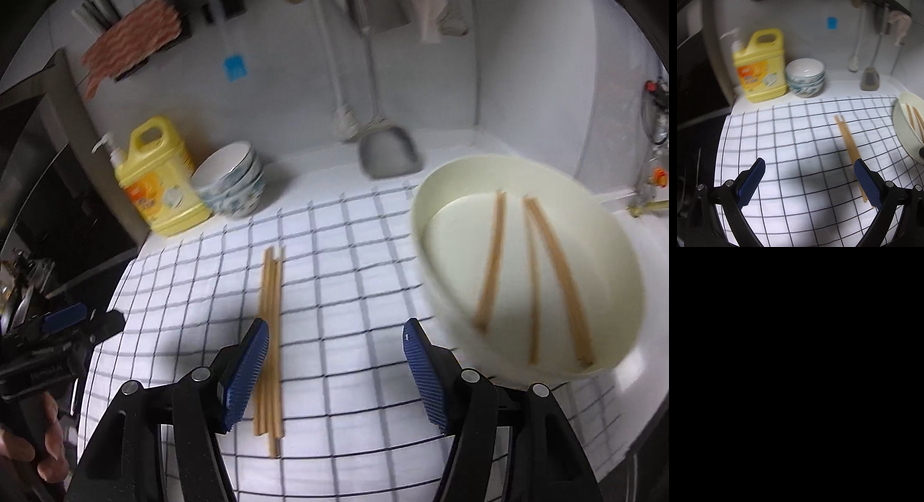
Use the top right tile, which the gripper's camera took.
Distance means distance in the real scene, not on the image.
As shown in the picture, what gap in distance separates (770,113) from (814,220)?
27.9 centimetres

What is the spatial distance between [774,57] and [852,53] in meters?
0.298

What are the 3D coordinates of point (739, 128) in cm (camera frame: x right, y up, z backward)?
(-17.0, -1.3, -29.6)

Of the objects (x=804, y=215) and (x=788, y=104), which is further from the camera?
(x=788, y=104)

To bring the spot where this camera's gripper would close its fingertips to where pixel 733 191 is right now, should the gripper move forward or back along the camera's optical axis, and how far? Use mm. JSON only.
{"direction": "back", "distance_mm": 69}

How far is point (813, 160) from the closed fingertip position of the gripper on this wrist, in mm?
123

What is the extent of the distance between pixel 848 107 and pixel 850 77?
0.194m

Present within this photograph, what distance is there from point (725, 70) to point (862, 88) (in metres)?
0.510

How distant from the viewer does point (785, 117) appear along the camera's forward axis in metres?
0.315

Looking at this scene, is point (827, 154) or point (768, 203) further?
point (827, 154)

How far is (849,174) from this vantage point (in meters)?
0.218

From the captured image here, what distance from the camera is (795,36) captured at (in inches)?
11.49

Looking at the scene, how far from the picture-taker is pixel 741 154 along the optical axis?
0.822 feet

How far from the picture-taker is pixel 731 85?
36.3cm

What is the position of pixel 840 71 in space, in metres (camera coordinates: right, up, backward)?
(0.156, 0.209, -0.417)

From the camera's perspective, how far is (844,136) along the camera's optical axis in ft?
0.908

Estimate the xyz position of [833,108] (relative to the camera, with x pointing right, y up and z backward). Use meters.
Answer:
(0.095, 0.043, -0.329)

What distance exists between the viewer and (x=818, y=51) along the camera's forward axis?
0.346 metres

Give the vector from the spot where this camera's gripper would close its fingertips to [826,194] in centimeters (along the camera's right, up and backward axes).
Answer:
(3.8, -10.1, -6.6)

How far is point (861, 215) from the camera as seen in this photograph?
0.514ft

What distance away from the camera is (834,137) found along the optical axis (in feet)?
0.907

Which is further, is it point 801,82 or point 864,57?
point 864,57

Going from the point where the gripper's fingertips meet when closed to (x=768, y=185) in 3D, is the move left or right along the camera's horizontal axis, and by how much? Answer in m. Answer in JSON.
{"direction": "left", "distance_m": 0.079}

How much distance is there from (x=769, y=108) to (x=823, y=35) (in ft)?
0.963

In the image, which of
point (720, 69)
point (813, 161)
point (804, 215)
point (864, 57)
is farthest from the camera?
point (864, 57)

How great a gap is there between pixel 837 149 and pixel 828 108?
0.127 meters

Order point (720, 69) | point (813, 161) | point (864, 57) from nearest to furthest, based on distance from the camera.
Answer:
point (813, 161), point (720, 69), point (864, 57)
